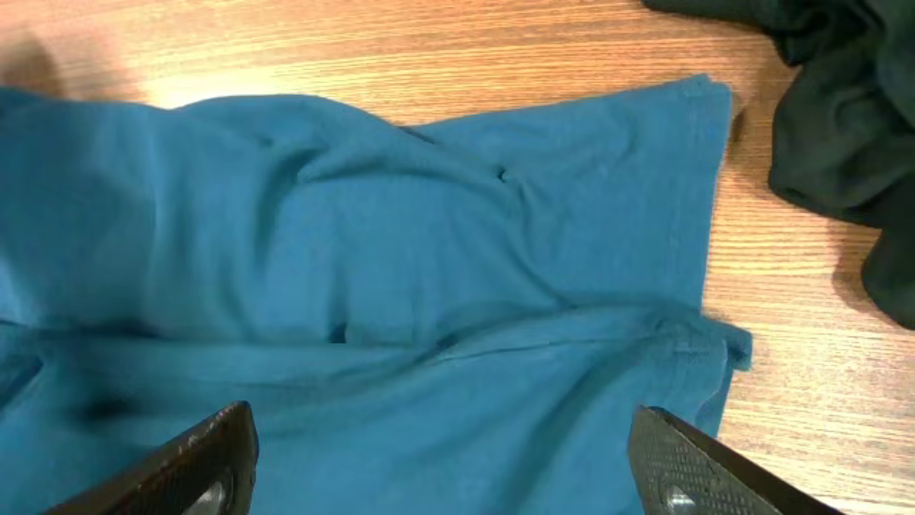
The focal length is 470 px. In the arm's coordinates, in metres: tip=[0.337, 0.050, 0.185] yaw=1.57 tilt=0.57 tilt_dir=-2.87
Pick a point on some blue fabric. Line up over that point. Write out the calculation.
Blue fabric: at (421, 285)
Where the gripper would land: (505, 351)
Offset right in the picture ≈ -0.054 m
Offset up in the picture ≈ 0.039 m
Picture right, in the arm's axes = (cos(yaw), sin(yaw)) = (cos(1.57), sin(1.57)) = (0.001, 1.000)
Picture up, in the arm's axes = (-sin(yaw), cos(yaw)) = (-1.000, 0.001)
Move = offset right × picture right + offset up × picture up = -0.054 × (0.001, 1.000) + 0.039 × (-1.000, 0.001) = (-0.039, -0.054) m
Target = tip + move = (0.337, 0.050) + (-0.039, -0.054) = (0.298, -0.004) m
Length of the move = √((-0.039)² + (-0.054)²) = 0.067 m
Lined up to begin with (within 0.02 m)? 0.067 ≥ 0.02, so no
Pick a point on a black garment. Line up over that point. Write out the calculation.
Black garment: at (844, 145)
Where the gripper would land: (505, 351)
Offset right in the picture ≈ 0.173 m
Offset up in the picture ≈ 0.109 m
Picture right, in the arm's axes = (cos(yaw), sin(yaw)) = (cos(1.57), sin(1.57)) = (0.001, 1.000)
Picture up, in the arm's axes = (-sin(yaw), cos(yaw)) = (-1.000, 0.001)
Move = offset right × picture right + offset up × picture up = 0.173 × (0.001, 1.000) + 0.109 × (-1.000, 0.001) = (-0.109, 0.173) m
Target = tip + move = (0.337, 0.050) + (-0.109, 0.173) = (0.228, 0.223) m
Length of the move = √((-0.109)² + 0.173²) = 0.204 m
Lined up to begin with (within 0.02 m)? 0.204 ≥ 0.02, so no
